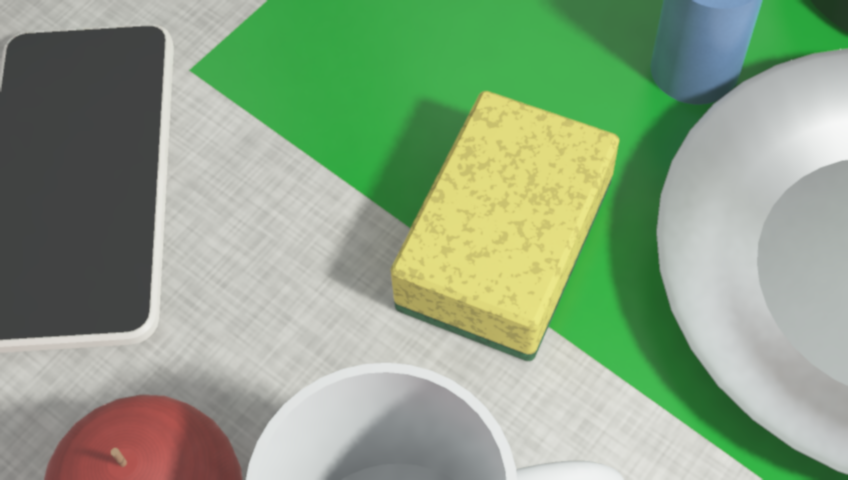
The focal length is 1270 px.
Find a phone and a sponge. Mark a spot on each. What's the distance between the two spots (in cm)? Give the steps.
Phone: pixel (83, 185), depth: about 51.2 cm
Sponge: pixel (504, 225), depth: about 46.8 cm
Difference across the image: about 16.7 cm
Depth difference = 51.2 - 46.8 = 4.4 cm
Total distance = sqrt(difference across the image^2 + depth difference^2) = sqrt(16.7^2 + 4.4^2) = 17.3 cm
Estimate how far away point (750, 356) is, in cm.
46.1
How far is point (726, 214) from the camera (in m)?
0.49
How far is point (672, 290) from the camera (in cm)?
46.4
